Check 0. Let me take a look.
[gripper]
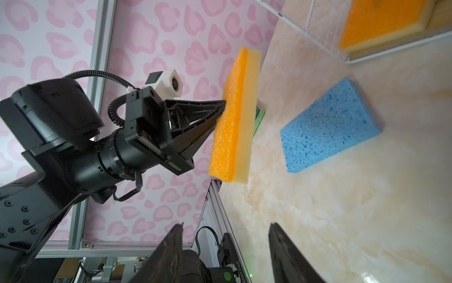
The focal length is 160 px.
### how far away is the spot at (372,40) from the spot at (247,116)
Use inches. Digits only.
6.5

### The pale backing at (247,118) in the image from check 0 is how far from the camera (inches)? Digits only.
5.5

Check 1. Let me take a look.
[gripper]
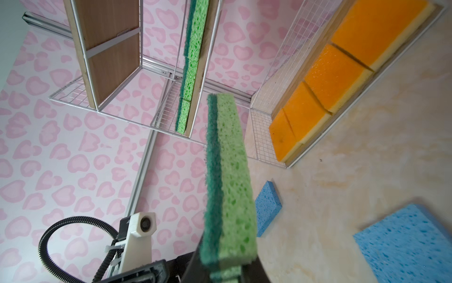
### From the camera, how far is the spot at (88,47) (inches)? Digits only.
9.0

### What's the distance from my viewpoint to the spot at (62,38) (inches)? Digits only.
25.8

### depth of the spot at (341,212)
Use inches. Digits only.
9.3

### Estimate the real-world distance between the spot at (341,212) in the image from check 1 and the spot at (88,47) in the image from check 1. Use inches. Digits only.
17.0

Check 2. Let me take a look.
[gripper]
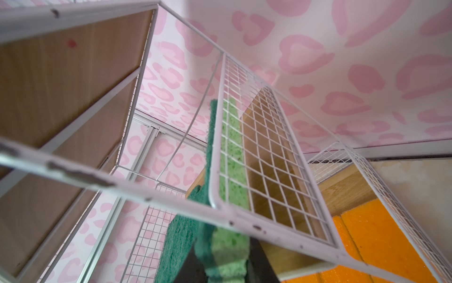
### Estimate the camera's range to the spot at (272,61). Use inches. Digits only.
9.0

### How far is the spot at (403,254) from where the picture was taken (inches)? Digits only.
7.8

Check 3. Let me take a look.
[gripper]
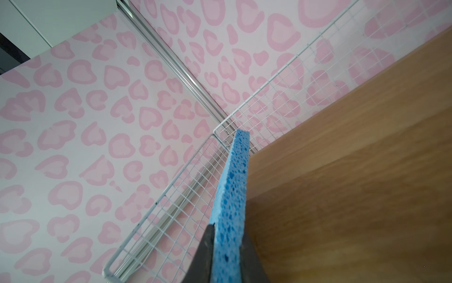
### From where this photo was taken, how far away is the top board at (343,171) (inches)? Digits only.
4.2

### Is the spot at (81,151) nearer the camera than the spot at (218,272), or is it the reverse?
spot at (218,272)

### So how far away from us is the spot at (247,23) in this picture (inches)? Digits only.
12.6

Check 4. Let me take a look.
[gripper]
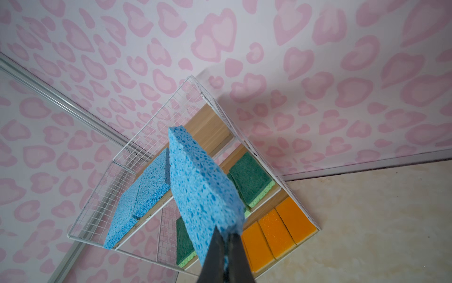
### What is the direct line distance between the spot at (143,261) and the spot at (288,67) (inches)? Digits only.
33.9

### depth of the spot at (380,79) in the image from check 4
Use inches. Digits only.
12.3

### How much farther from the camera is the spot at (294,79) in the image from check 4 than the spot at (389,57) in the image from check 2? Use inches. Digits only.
7.3

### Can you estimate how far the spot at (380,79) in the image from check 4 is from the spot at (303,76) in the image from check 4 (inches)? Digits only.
5.6

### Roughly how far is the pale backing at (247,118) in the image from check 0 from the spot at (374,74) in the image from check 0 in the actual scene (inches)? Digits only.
6.7

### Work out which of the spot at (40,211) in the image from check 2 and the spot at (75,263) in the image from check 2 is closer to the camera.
spot at (40,211) in the image from check 2

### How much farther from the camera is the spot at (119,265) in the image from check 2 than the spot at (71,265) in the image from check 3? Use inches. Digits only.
6.3

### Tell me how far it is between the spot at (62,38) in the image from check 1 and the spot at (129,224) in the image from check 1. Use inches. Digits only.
33.6

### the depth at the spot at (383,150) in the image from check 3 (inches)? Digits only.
3.9

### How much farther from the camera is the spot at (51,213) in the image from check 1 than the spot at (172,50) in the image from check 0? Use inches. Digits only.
5.2

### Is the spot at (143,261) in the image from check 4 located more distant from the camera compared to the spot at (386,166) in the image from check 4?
yes

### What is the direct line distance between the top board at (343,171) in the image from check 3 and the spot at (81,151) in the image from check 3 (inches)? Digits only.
23.1

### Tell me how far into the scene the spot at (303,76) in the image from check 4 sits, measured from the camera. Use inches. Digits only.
13.7

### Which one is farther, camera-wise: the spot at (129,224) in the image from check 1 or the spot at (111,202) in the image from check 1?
spot at (111,202) in the image from check 1

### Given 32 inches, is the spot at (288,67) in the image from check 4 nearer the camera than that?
yes

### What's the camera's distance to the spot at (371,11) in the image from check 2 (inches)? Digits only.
5.7

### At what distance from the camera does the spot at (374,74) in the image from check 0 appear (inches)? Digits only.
7.2

